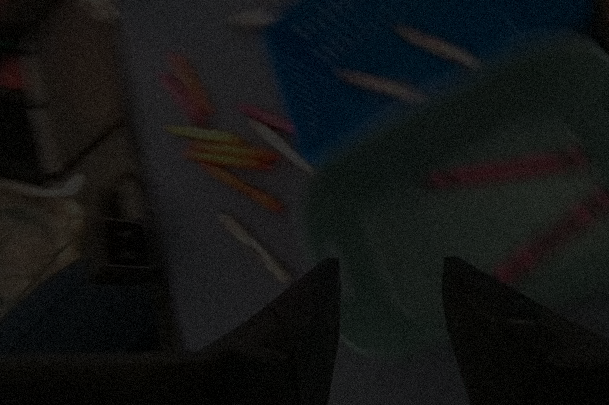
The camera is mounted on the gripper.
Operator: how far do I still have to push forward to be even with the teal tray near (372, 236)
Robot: Around 12.5cm.
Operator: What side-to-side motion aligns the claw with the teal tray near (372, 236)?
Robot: 0.2cm to the left.
